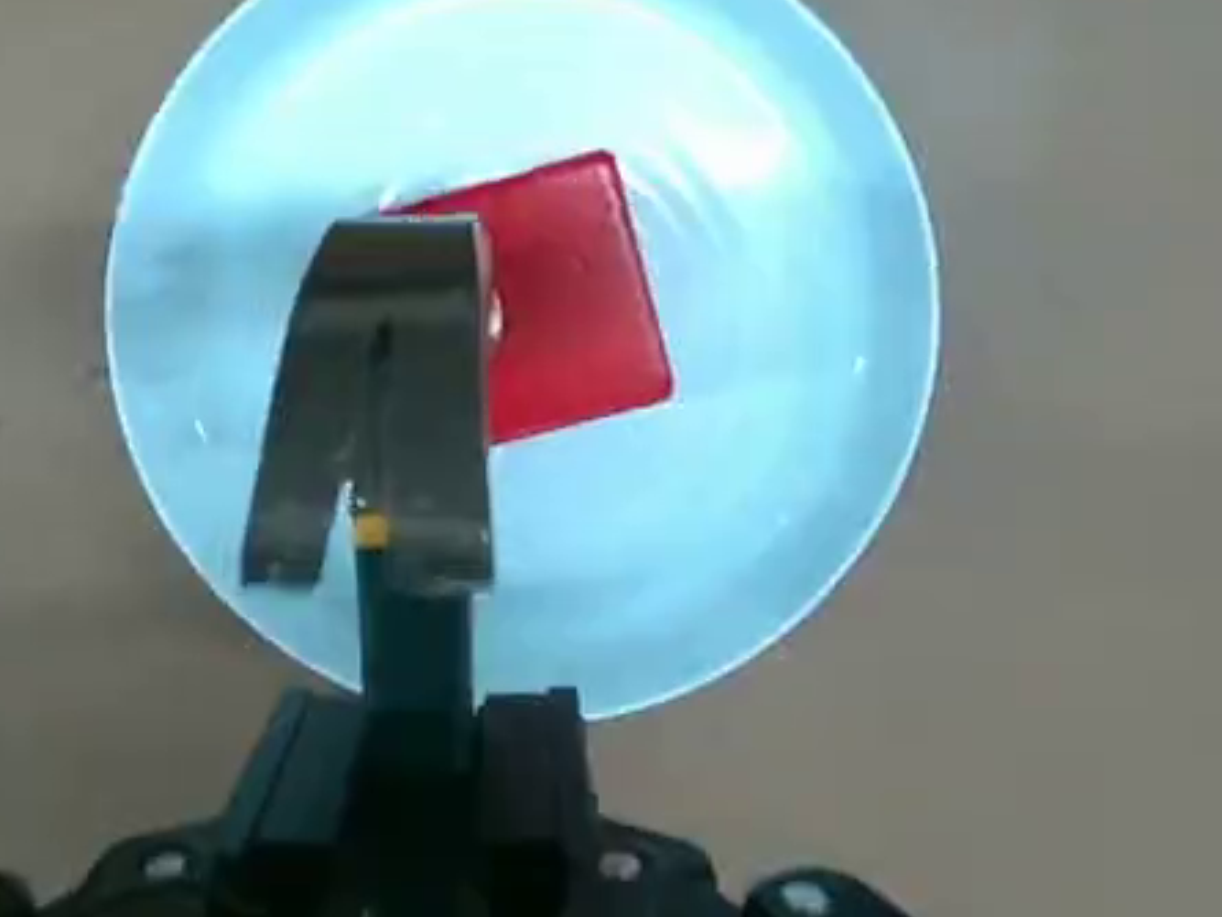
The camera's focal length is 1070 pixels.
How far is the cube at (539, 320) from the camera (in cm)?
20.4
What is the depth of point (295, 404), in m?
0.12
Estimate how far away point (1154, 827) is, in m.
0.28
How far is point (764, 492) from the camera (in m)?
0.26
